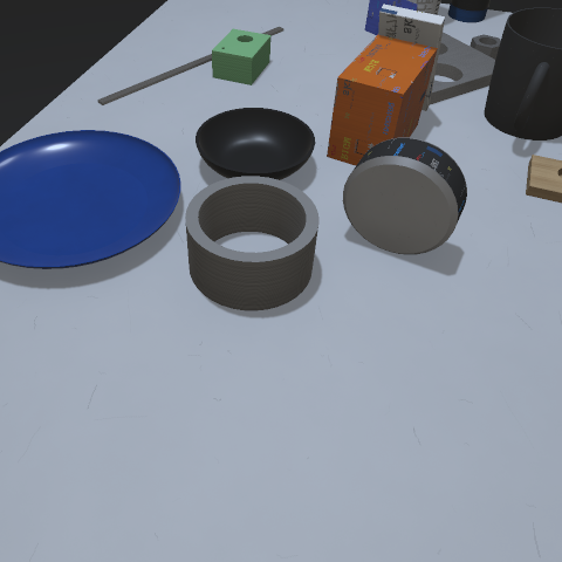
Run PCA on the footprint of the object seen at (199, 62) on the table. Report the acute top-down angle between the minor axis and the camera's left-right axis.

about 40°

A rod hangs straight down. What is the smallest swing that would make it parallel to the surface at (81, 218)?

about 90°

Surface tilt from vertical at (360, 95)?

about 0°

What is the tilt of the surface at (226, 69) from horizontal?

about 90°

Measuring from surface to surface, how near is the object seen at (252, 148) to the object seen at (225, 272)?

about 1.2 inches

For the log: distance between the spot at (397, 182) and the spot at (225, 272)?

about 5.4 inches

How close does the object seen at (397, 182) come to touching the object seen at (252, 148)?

about 2.1 inches

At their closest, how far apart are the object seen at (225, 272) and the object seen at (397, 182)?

about 1.2 inches

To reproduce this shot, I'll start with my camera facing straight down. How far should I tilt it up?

about 44°

